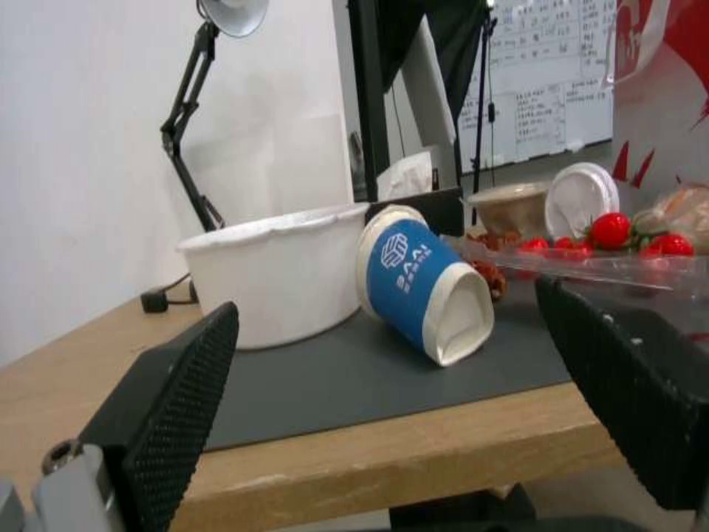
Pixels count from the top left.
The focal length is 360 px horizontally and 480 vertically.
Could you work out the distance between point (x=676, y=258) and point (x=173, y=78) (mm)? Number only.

866

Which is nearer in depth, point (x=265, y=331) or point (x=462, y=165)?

point (x=265, y=331)

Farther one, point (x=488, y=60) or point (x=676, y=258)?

point (x=488, y=60)

